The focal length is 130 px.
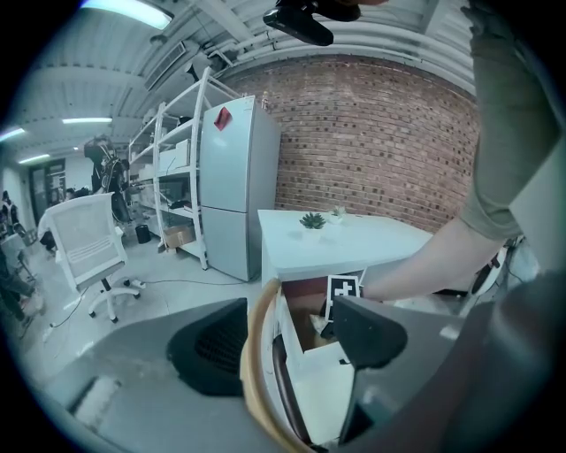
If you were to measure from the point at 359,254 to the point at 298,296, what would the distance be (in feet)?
0.94

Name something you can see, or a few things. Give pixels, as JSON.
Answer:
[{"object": "curved wooden handle", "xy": [256, 355]}]

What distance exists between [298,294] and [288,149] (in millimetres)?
1321

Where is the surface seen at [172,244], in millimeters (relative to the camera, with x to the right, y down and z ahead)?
(-1293, 171, 1240)

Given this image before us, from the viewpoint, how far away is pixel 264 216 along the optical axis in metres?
0.67

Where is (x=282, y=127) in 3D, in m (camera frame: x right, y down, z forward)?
(-0.039, -1.068, 1.205)

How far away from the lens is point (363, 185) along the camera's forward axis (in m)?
1.12

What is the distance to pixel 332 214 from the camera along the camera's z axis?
62.1 cm

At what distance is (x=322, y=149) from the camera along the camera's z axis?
114.9 cm

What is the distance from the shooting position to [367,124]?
36.57 inches

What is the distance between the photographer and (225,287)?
108.9cm

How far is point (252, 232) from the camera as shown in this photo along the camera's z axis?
1.08 meters

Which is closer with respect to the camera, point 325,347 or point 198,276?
point 325,347

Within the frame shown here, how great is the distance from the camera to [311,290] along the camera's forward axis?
500 millimetres

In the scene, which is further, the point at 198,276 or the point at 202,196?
the point at 198,276

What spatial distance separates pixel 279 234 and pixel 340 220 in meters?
0.34

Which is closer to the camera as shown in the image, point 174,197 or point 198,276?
point 198,276

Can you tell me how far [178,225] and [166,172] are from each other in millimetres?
753
